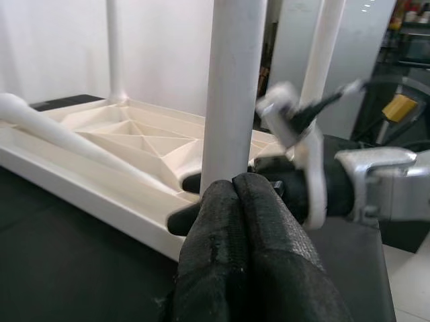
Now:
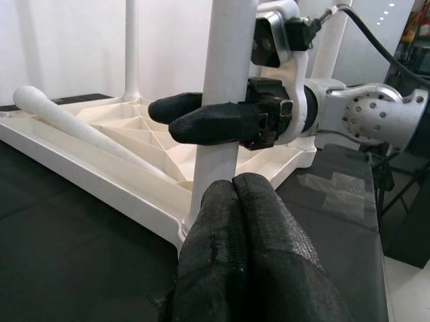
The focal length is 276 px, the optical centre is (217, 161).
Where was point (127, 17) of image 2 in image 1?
[109, 15]
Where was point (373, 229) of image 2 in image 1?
[374, 226]
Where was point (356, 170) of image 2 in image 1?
hidden
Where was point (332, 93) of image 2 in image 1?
moved
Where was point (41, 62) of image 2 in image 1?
[20, 64]
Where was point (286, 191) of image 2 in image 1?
hidden
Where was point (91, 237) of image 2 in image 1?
[83, 255]
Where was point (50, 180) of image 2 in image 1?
[35, 193]
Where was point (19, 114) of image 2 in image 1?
out of view
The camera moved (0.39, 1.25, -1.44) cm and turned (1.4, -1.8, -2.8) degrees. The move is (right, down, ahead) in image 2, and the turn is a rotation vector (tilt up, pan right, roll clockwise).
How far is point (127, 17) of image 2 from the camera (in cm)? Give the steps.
Same point in image 1: (109, 15)
Lens distortion: small
Without the rotation = (109, 15) rotated by (-1.4, 1.8, 2.8) degrees = (127, 20)
Shift in y = 20 − 17 = 3 px, too small to triangulate
Depth ≈ 56.8 cm
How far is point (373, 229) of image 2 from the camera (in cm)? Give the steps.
Same point in image 1: (374, 226)
Lens distortion: small
Without the rotation = (374, 226) rotated by (-1.4, 1.8, 2.8) degrees = (383, 242)
Shift in y = 242 − 229 = 13 px
Pixels from centre = 242 − 161 = 81 px
Depth = (focal length × move down − pixels from centre × move ahead) ÷ shift = (276 × 1.25 − 81 × (-1.44)) ÷ 13 = (345 − (-116.64)) ÷ 13 = 461.64 ÷ 13 = 35.5 cm
